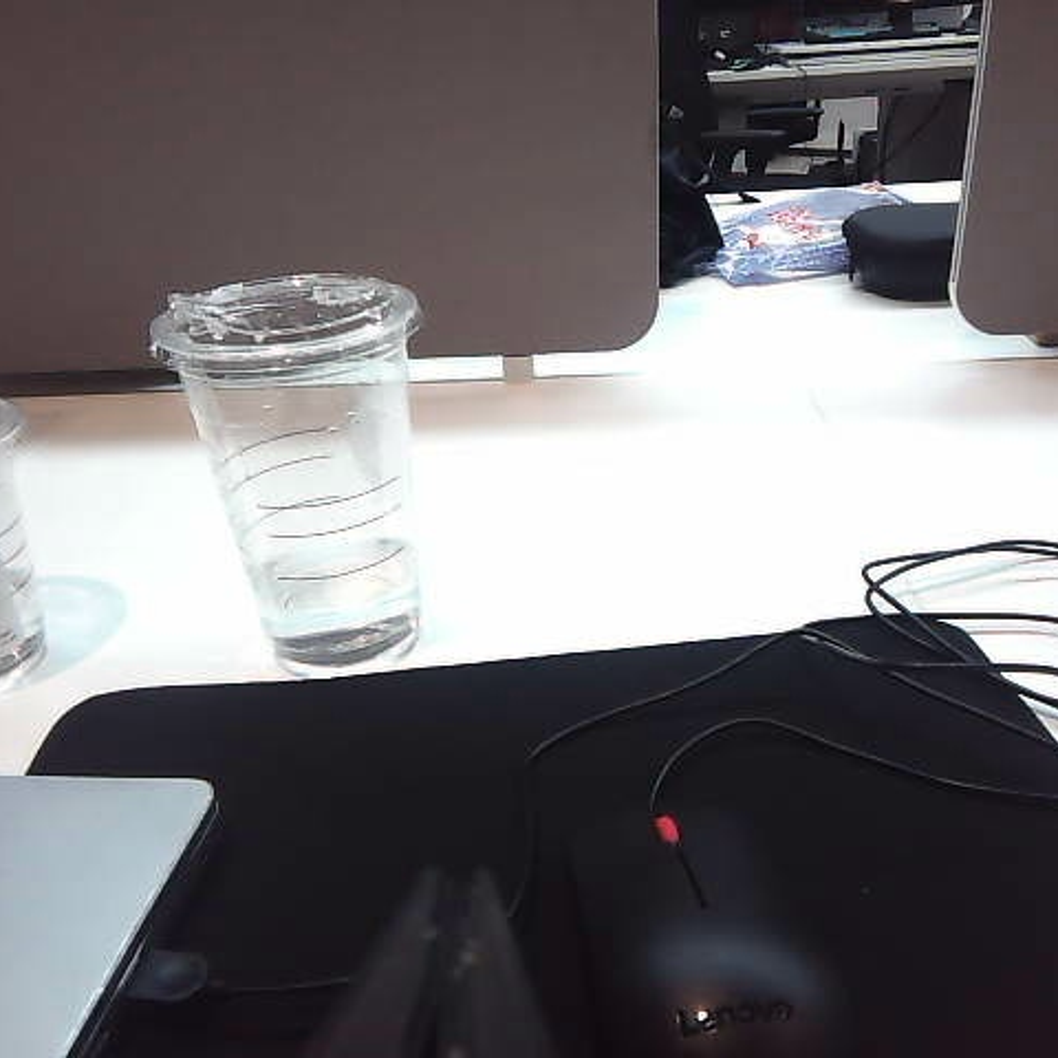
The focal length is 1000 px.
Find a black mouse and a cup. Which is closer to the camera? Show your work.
Black mouse: at (710, 968), depth ≈ 23.8 cm
Cup: at (289, 364), depth ≈ 33.9 cm
Compare the depths: 23.8 < 33.9
Answer: black mouse
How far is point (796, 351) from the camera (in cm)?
74.9
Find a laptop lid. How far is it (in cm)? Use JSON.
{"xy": [1, 893], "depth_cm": 28.3}
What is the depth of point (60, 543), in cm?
53.2
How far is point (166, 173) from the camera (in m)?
0.653
